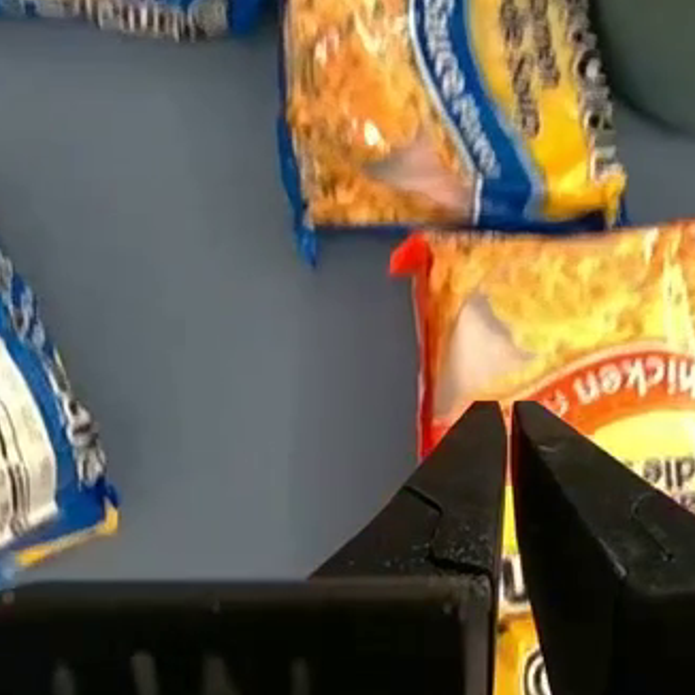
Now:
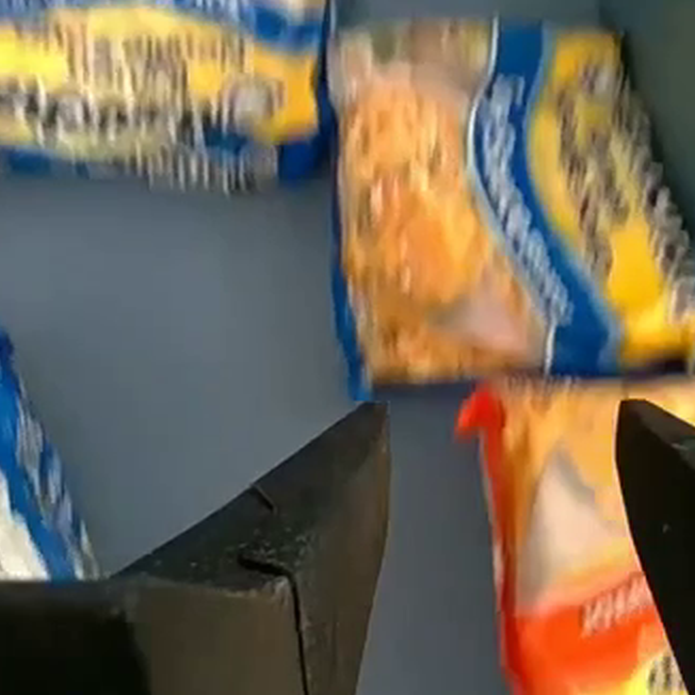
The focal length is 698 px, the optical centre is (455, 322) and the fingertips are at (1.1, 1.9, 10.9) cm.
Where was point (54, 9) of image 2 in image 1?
out of view
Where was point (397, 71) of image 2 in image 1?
out of view
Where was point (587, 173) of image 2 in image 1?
[522, 40]
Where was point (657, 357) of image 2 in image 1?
[576, 214]
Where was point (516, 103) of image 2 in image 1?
out of view
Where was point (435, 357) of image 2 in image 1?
[372, 204]
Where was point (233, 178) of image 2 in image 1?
[182, 24]
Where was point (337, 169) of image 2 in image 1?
[283, 22]
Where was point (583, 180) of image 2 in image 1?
[518, 46]
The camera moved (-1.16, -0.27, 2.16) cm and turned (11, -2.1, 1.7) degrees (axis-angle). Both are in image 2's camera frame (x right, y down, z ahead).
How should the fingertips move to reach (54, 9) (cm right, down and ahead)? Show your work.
In image 1: out of view, so can't triangulate
Depth by eye ≈ 20.6 cm
Right of the camera ≈ -12.0 cm
Down from the camera ≈ -9.4 cm
Offset = (right, down, depth) − fingertips = (-12.0, -9.4, 20.6) − (1.1, 1.9, 10.9) = (-13.1, -11.3, 9.7) cm
Would the fingertips close on that exact spot? no
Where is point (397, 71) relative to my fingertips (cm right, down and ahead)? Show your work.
In image 1: out of view, so can't triangulate
Depth by eye ≈ 20.9 cm
Right of the camera = (x − centre x) × depth / focal length = (397 − 455) × 20.9 / 698 = -1.7 cm
Down from the camera = (y − centre y) × depth / focal length = (71 − 322) × 20.9 / 698 = -7.5 cm
Offset = (right, down, depth) − fingertips = (-1.7, -7.5, 20.9) − (1.1, 1.9, 10.9) = (-2.8, -9.4, 10.0) cm
Would the fingertips close on that exact spot? no
